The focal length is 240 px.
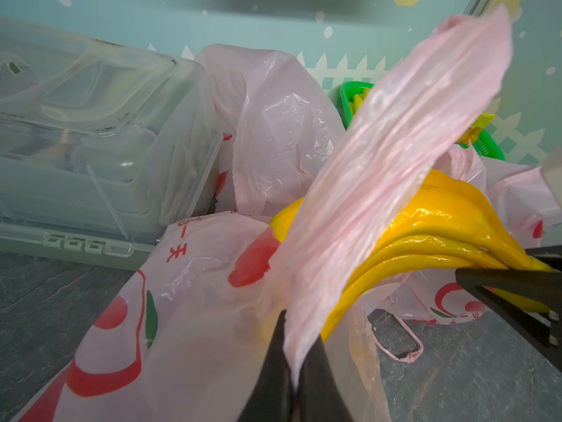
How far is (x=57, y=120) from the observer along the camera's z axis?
0.209 m

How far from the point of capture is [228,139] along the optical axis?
1.308 ft

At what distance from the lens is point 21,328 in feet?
1.009

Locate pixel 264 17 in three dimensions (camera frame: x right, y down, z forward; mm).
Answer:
(-32, -365, 466)

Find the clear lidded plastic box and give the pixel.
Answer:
[64, 127]

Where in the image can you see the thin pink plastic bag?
[192, 311]

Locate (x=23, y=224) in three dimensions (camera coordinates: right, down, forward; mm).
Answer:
(-258, 12, 253)

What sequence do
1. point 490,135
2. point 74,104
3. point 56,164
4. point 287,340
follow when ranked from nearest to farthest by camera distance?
1. point 287,340
2. point 56,164
3. point 74,104
4. point 490,135

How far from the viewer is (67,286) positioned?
1.117 ft

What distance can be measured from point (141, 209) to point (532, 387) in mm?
564

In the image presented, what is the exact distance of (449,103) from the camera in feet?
0.168

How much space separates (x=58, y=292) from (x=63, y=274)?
2.4cm

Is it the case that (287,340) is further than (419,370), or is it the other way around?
(419,370)

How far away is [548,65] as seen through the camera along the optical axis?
47.3 cm

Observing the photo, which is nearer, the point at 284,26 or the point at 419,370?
the point at 419,370

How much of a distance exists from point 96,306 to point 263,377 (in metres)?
0.362

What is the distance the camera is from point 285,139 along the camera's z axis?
11.50 inches

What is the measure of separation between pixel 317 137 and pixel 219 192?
215 mm

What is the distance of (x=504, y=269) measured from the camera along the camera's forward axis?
0.537 ft
